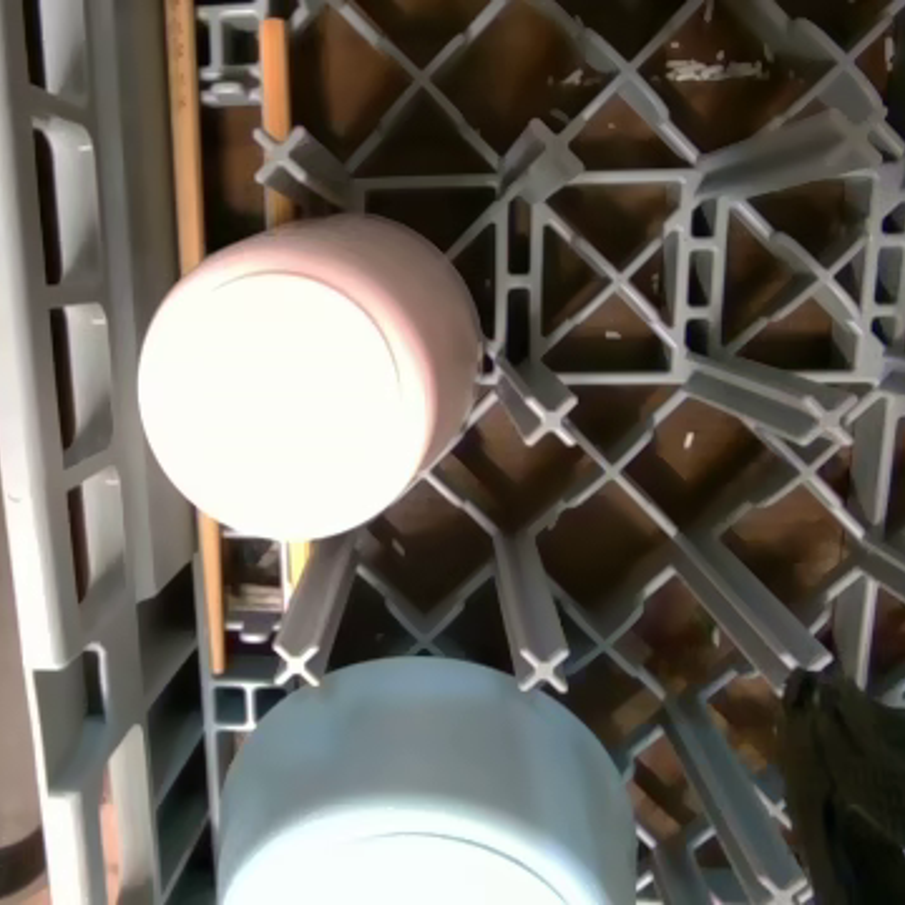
> Is the gripper positioned right of where the upturned light-blue bowl located at (416, 793) is?
Nope
> To drag the upturned light-blue bowl located at (416, 793) across to the pale pink cup, does it go up or down in the image?
Up
